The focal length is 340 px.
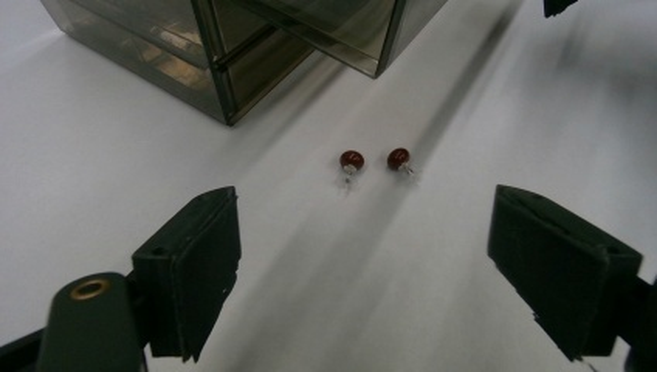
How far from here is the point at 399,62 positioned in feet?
0.685

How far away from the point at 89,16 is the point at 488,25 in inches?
9.63

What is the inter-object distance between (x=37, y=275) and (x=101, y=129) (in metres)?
0.074

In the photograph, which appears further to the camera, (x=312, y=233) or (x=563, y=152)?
(x=563, y=152)

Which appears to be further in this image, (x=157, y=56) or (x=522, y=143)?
(x=522, y=143)

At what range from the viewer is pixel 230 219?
8.1cm

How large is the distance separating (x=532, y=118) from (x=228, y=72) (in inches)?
6.49

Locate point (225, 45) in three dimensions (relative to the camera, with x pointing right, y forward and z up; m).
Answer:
(-0.043, 0.140, 0.059)

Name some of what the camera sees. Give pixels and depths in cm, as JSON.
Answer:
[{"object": "drawer box", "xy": [233, 47], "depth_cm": 14.5}, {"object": "studs", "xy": [352, 160], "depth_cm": 15.5}]

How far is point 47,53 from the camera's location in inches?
7.67

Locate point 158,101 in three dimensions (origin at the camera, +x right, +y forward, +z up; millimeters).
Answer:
(-91, 180, 46)

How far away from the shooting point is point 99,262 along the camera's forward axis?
13.2 cm

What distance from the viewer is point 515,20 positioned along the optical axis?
24.1cm

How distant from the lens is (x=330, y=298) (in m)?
0.130

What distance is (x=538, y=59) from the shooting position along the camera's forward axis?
218 mm

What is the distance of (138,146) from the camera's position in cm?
16.4

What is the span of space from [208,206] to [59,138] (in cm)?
13.9

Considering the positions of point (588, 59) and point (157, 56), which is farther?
point (588, 59)
